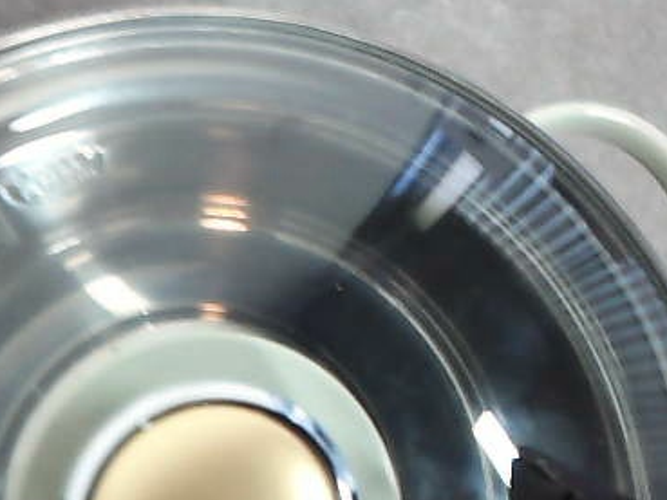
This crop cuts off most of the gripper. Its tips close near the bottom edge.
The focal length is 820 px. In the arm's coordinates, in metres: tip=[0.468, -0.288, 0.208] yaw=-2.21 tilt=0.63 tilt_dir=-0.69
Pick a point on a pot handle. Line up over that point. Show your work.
Pot handle: pixel (617, 127)
Where the gripper would land: (235, 479)
Gap right in the image ≈ 0.110 m
Gap up in the image ≈ 0.102 m
Image right, in the arm's axes = (cos(yaw), sin(yaw)) = (cos(-2.21), sin(-2.21)) = (-0.597, -0.803)
Image up, in the arm's axes = (-sin(yaw), cos(yaw)) = (0.803, -0.597)
Move = gap right * image right + gap up * image up = 0.110 * (-0.597, -0.803) + 0.102 * (0.803, -0.597) = (0.016, -0.149) m
Target = tip + move = (0.468, -0.288) + (0.016, -0.149) = (0.484, -0.437) m
Length of the move = sqrt(0.016^2 + (-0.149)^2) = 0.150 m
Already lined up (within 0.02 m)? 0.150 >= 0.02, so no
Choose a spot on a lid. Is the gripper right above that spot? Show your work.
Lid: pixel (111, 231)
Where the gripper would land: (235, 479)
Gap right in the image ≈ -0.031 m
Gap up in the image ≈ 0.072 m
Image right, in the arm's axes = (cos(yaw), sin(yaw)) = (cos(-2.21), sin(-2.21)) = (-0.597, -0.803)
Image up, in the arm's axes = (-sin(yaw), cos(yaw)) = (0.803, -0.597)
Move = gap right * image right + gap up * image up = -0.031 * (-0.597, -0.803) + 0.072 * (0.803, -0.597) = (0.076, -0.018) m
Target = tip + move = (0.468, -0.288) + (0.076, -0.018) = (0.544, -0.306) m
Length of the move = sqrt(0.076^2 + (-0.018)^2) = 0.078 m
Lined up (within 0.02 m)? 0.078 >= 0.02, so no
